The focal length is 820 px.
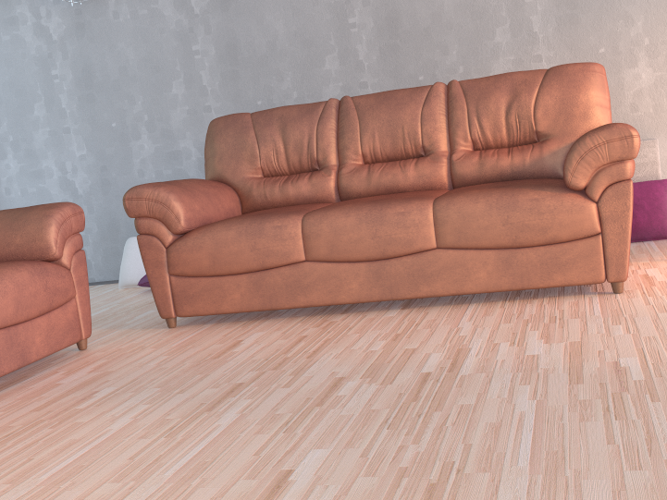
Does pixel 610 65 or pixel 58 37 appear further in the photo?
pixel 58 37

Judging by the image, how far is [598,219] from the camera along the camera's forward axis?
10.2 feet

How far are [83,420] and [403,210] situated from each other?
4.92ft

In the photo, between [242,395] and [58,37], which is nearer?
[242,395]

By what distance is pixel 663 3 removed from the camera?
4.51m

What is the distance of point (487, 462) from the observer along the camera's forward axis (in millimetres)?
1691

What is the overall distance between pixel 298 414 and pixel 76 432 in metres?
0.63

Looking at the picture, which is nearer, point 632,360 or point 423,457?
point 423,457

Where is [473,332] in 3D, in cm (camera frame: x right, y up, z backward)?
(49, -29, -285)

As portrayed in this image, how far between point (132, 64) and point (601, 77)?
10.1 ft

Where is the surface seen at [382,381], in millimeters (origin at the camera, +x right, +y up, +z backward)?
(144, -384, -2397)

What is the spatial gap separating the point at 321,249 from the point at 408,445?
1.64m

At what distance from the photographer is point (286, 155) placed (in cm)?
416

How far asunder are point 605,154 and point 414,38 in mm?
2140

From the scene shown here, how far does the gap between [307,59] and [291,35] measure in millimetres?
180

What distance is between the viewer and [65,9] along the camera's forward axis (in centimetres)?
552

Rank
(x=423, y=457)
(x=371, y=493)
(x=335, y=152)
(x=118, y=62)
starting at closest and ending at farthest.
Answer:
(x=371, y=493) < (x=423, y=457) < (x=335, y=152) < (x=118, y=62)

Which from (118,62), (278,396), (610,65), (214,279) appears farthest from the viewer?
(118,62)

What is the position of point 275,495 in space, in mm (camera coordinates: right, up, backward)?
(-118, -500, -1676)

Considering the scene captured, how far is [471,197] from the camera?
3.25 meters

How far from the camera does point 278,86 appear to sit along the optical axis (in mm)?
5192

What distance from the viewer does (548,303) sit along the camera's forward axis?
10.3ft

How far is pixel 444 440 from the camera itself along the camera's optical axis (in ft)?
6.08
